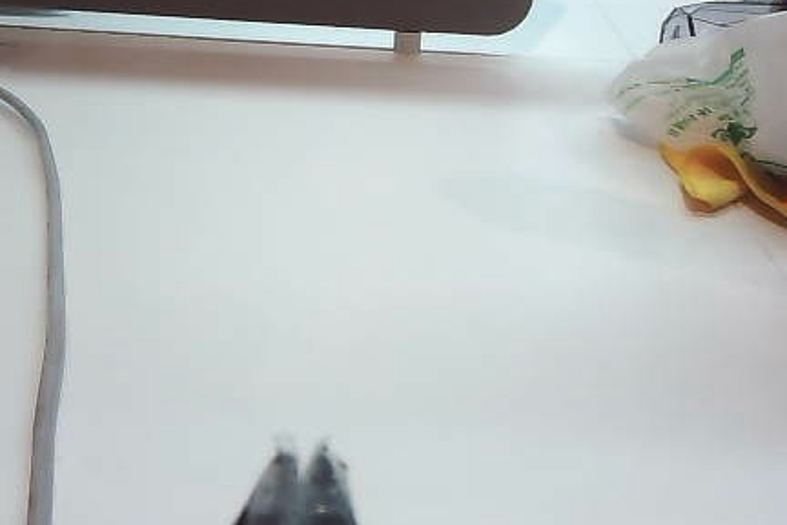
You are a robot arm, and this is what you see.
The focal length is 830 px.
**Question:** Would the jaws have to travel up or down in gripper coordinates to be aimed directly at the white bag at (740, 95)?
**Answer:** down

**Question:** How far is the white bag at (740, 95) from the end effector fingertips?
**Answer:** 45.0 cm

